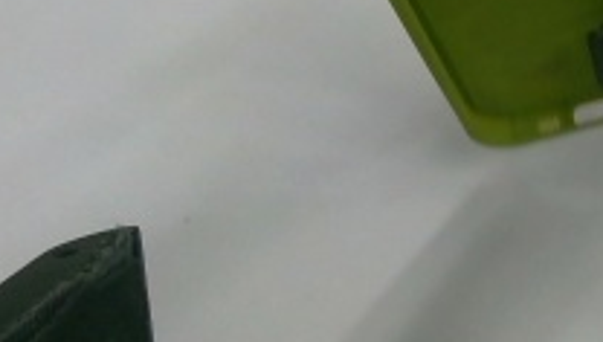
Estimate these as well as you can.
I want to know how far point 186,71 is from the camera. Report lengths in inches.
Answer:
9.8 inches.
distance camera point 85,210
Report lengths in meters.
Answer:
0.212 meters.
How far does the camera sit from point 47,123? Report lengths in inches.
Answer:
9.1 inches.
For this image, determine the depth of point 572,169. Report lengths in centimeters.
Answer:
22.6 centimeters.
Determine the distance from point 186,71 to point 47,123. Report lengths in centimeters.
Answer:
5.1 centimeters.
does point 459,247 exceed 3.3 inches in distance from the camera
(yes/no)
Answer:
Yes.
